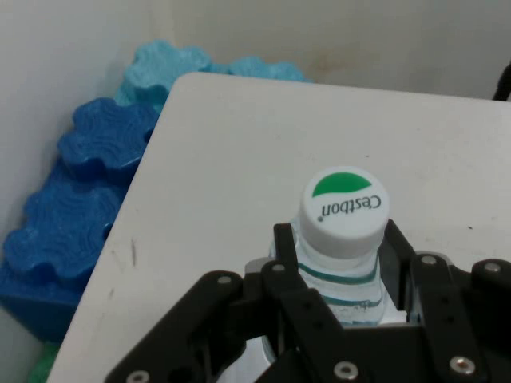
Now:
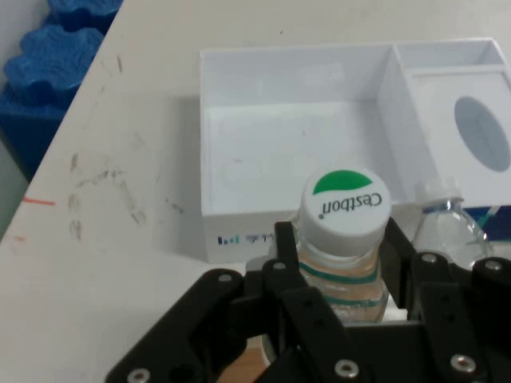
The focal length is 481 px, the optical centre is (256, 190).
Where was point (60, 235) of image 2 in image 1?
out of view
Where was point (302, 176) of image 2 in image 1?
out of view
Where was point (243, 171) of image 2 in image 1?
out of view
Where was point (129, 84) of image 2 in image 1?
[144, 283]
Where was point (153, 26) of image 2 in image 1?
[174, 195]
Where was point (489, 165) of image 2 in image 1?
out of view
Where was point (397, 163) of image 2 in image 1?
out of view
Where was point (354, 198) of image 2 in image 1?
moved
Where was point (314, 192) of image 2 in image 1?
moved
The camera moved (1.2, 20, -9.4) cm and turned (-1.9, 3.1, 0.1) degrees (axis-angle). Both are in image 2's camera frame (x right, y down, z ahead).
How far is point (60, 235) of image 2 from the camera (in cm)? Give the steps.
Same point in image 1: out of view, so can't triangulate
Estimated depth ~ 44.9 cm
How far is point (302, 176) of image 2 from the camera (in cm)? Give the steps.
Same point in image 1: out of view, so can't triangulate
Estimated depth ~ 48.7 cm
